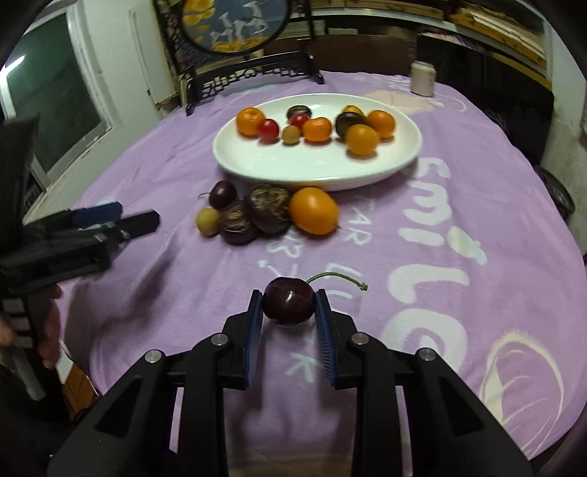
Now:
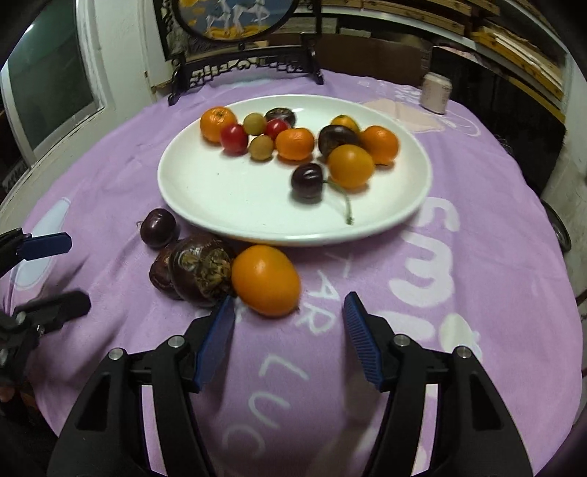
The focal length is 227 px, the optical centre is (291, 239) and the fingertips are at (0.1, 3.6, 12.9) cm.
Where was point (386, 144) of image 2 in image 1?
[386, 122]
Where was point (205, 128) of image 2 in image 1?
[242, 125]
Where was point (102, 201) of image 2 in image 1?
[152, 190]
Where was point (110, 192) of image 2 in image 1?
[159, 182]
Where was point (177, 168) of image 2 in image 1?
[228, 154]
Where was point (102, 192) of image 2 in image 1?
[150, 184]
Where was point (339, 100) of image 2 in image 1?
[344, 95]
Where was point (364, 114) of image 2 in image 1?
[366, 103]
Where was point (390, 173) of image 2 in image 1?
[391, 144]
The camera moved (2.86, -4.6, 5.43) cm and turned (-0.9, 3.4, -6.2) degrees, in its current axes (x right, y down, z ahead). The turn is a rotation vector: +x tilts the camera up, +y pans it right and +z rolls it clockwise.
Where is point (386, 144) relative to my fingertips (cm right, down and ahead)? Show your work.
In image 1: (386, 122)
Lens distortion: too large to triangulate
Depth: about 17.8 cm
Right of the camera: about 8.6 cm
Down from the camera: about -8.6 cm
From the fingertips = (right, down, depth) - fingertips = (8.6, -8.6, 17.8) - (0.1, 3.6, 12.9) = (8.5, -12.2, 4.9) cm
Would closing now pinch that exact spot? no
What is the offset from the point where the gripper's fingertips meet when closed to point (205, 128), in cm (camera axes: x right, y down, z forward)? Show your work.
In image 1: (242, 125)
Lens distortion: too large to triangulate
Depth: about 21.5 cm
Right of the camera: about -9.4 cm
Down from the camera: about -12.3 cm
From the fingertips = (right, down, depth) - fingertips = (-9.4, -12.3, 21.5) - (0.1, 3.6, 12.9) = (-9.5, -15.9, 8.6) cm
Would closing now pinch that exact spot? no
